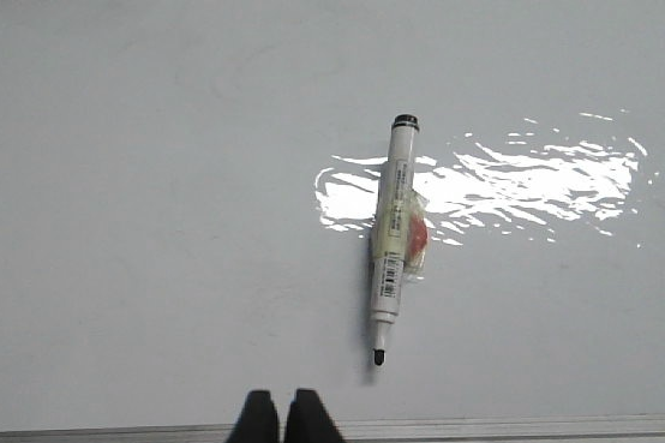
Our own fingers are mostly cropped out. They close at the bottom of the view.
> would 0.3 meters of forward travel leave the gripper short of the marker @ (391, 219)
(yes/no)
No.
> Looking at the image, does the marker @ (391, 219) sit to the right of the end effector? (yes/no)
Yes.
